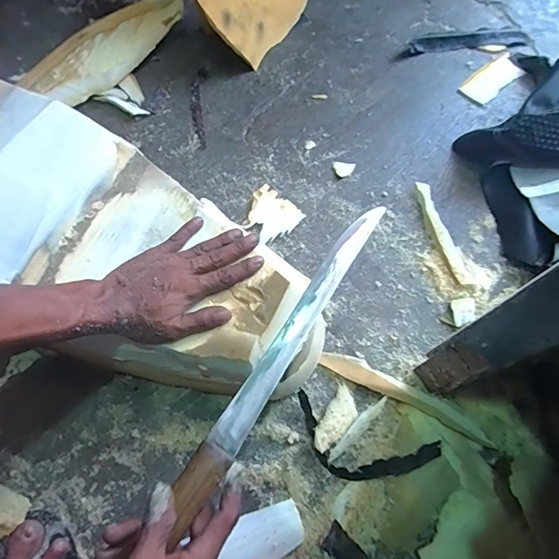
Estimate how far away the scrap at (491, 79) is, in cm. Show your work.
Edges: (459, 92), (508, 53)
Real size ~ 11.8 cm
Apparent size = sqrt((508 - 459)**2 + (92 - 53)**2) = 63 px
Focal length ~ 430 px
Distance from the camera = focal length * real size / apparent size = 430 * 11.8 / 63 = 80.5 cm
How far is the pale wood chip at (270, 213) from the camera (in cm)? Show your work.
Edges: (253, 192), (293, 229)
Real size ~ 8.4 cm
Apparent size = sqrt((293 - 253)**2 + (229 - 192)**2) = 54 px
Distance from the camera = focal length * real size / apparent size = 430 * 8.4 / 54 = 66.9 cm
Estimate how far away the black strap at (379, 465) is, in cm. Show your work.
Edges: (299, 402), (441, 454)
Real size ~ 19.0 cm
Apparent size = sqrt((441 - 299)**2 + (454 - 402)**2) = 151 px
Distance from the camera = focal length * real size / apparent size = 430 * 19.0 / 151 = 54.1 cm
